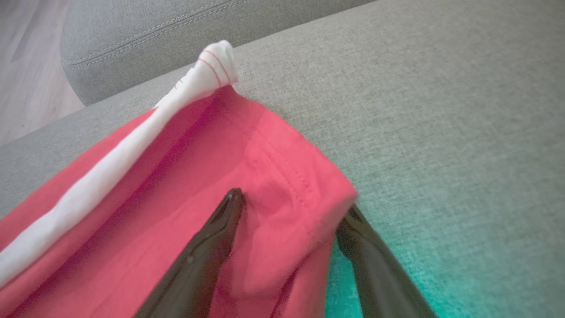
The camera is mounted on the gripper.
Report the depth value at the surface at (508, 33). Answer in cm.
Around 12.2 centimeters.

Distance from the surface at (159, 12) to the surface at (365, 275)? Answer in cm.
The distance is about 34.4 centimeters.

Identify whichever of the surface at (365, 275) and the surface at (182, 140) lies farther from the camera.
The surface at (182, 140) is the farther one.

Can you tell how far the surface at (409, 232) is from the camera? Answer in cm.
The surface at (409, 232) sits about 8.8 centimeters away.

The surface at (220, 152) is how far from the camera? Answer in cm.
Approximately 11.8 centimeters.

